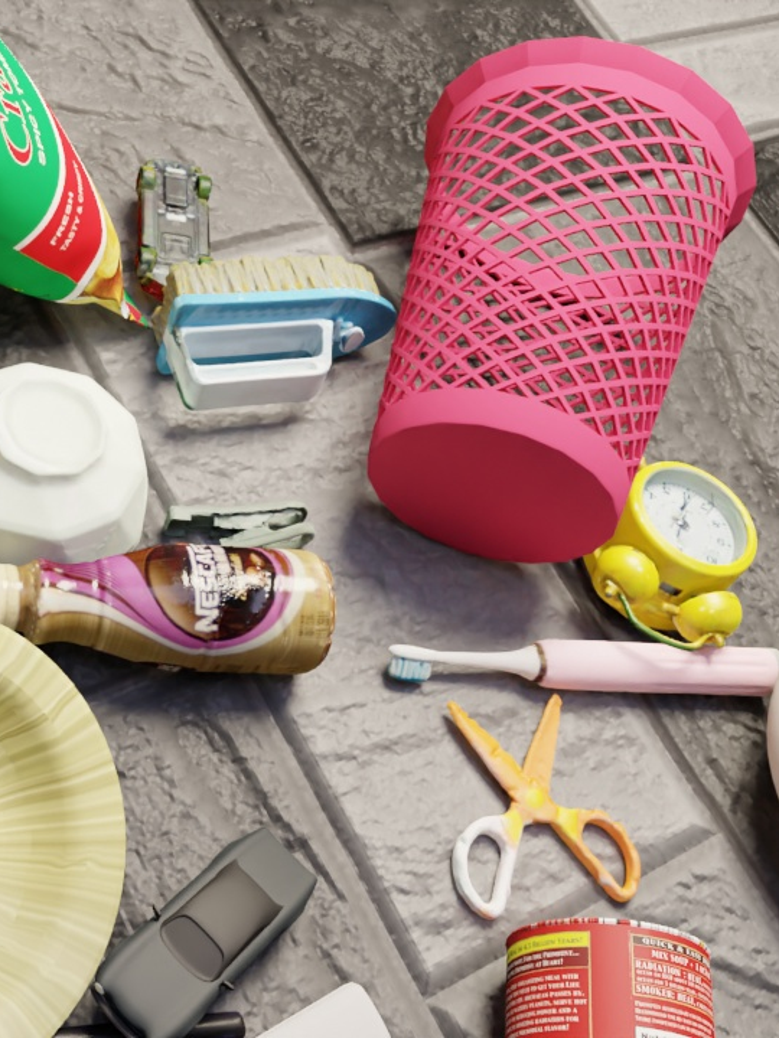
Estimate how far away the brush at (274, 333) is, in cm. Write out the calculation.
Opposite edges: (154, 335), (394, 321)
True size across the view ≈ 13.0 cm
Size in the image = √((394 - 154)² + (335 - 321)²) = 240 px
Focal length ≈ 1320 px
Distance from the camera = focal length · true size / size in the image = 1320 · 13.0 / 240 = 71.5 cm
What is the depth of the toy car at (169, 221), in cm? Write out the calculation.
Opposite edges: (162, 160), (162, 299)
True size across the view ≈ 7.8 cm
Size in the image = 299 - 160 = 139 px
Distance from the camera = focal length · true size / size in the image = 1320 · 7.8 / 139 = 74.1 cm
